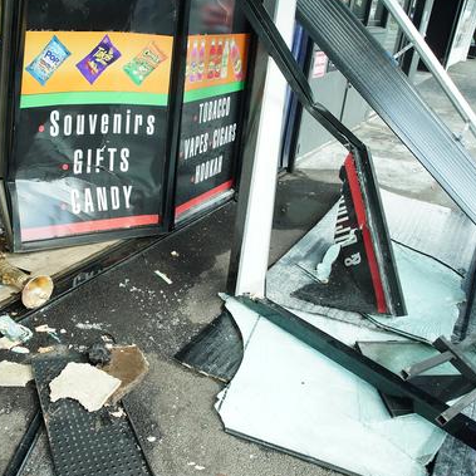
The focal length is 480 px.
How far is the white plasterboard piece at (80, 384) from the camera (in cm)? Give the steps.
Opposite edges: (51, 379), (112, 395)
Actual size ~ 31.4 cm
Apparent size = sqrt((112 - 51)**2 + (395 - 379)**2) = 63 px
Distance from the camera = focal length * actual size / apparent size = 480 * 31.4 / 63 = 239.2 cm
